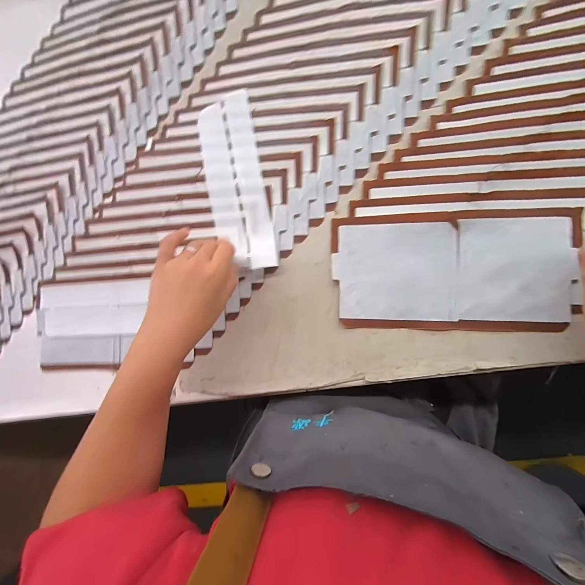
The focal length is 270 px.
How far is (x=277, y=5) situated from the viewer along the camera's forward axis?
33.5 centimetres

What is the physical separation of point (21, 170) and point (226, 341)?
1.260ft

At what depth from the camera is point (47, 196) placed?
37.0cm

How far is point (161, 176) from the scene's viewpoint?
35.0cm

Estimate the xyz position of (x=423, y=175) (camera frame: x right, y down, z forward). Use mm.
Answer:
(145, -129, 294)

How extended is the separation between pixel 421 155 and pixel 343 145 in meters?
0.087

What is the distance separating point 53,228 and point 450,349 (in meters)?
0.535

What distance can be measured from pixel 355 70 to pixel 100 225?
1.244 feet

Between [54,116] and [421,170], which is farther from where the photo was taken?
[54,116]

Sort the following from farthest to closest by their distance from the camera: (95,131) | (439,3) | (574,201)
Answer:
1. (95,131)
2. (439,3)
3. (574,201)

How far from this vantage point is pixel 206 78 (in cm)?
35.0

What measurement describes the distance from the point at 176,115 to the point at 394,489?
0.458 m

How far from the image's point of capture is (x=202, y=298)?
0.246 meters

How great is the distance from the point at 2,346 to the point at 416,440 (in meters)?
0.549

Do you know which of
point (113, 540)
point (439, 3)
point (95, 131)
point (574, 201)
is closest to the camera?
point (113, 540)

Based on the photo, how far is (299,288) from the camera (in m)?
0.315

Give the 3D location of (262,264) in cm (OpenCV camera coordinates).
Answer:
(-3.5, -3.3, 31.2)

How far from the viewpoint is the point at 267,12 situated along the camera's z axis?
337mm

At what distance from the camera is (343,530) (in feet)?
0.502

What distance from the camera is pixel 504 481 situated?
18.1 centimetres

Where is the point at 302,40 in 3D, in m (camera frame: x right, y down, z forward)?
(0.012, -0.307, 0.324)

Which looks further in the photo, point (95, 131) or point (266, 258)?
point (95, 131)
